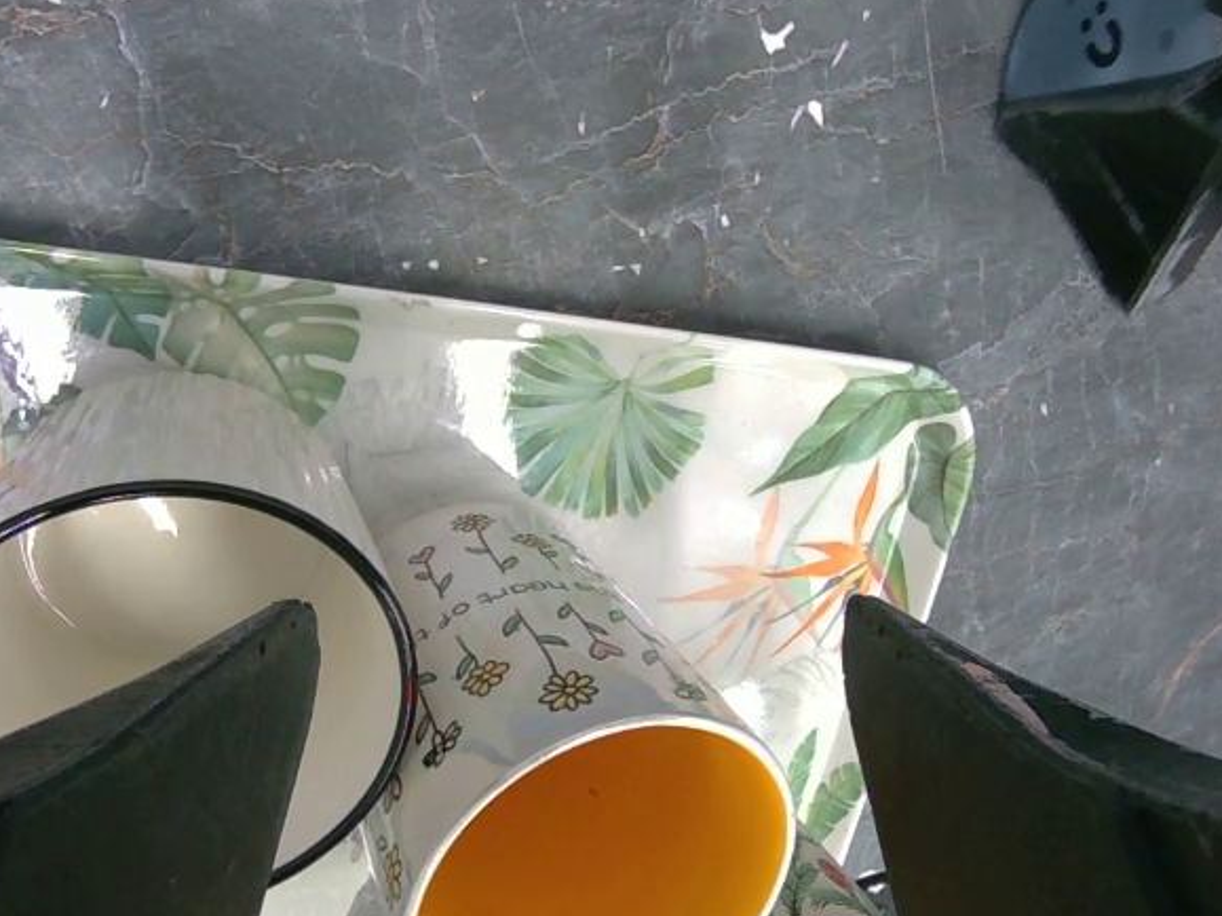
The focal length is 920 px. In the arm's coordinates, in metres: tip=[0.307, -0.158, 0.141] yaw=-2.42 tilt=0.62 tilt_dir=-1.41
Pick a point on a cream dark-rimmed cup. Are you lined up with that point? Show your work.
Cream dark-rimmed cup: at (178, 471)
Spot straight below the gripper: (421, 415)
Gap right in the image: about -0.058 m
Gap up in the image: about 0.022 m (measured parallel to the ground, though from here the point appears below the landing spot)
Image right, in the arm's axes = (cos(yaw), sin(yaw)) = (cos(-2.42), sin(-2.42)) = (-0.751, -0.661)
Image up, in the arm's axes = (-sin(yaw), cos(yaw)) = (0.661, -0.751)
Move = gap right * image right + gap up * image up = -0.058 * (-0.751, -0.661) + 0.022 * (0.661, -0.751) = (0.058, 0.022) m
Goal = tip + move = (0.307, -0.158) + (0.058, 0.022) = (0.365, -0.136) m
Length of the move = sqrt(0.058^2 + 0.022^2) = 0.062 m
Lined up (within 0.02 m)? 0.062 >= 0.02, so no
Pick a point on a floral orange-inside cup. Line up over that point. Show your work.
Floral orange-inside cup: at (581, 826)
Spot straight below the gripper: (421, 415)
Gap right in the image: about 0.024 m
Gap up in the image: about -0.101 m
Image right, in the arm's axes = (cos(yaw), sin(yaw)) = (cos(-2.42), sin(-2.42)) = (-0.751, -0.661)
Image up, in the arm's axes = (-sin(yaw), cos(yaw)) = (0.661, -0.751)
Move = gap right * image right + gap up * image up = 0.024 * (-0.751, -0.661) + (-0.101) * (0.661, -0.751) = (-0.085, 0.060) m
Goal = tip + move = (0.307, -0.158) + (-0.085, 0.060) = (0.222, -0.098) m
Length of the move = sqrt((-0.085)^2 + 0.060^2) = 0.104 m
Lined up already (within 0.02 m)? 0.104 >= 0.02, so no
